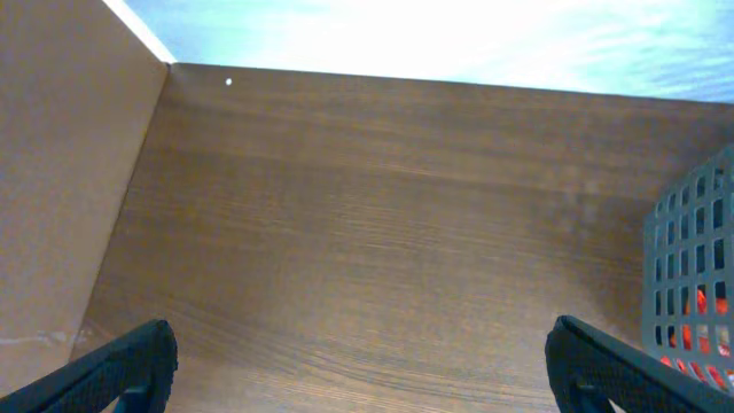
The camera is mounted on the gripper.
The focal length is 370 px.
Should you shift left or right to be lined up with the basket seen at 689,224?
right
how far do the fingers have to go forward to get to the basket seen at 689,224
0.248 metres
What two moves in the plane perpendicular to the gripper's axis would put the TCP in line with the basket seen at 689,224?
right 0.317 metres, then down 0.102 metres
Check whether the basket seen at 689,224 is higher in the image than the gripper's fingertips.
yes
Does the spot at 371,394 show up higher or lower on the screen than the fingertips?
lower
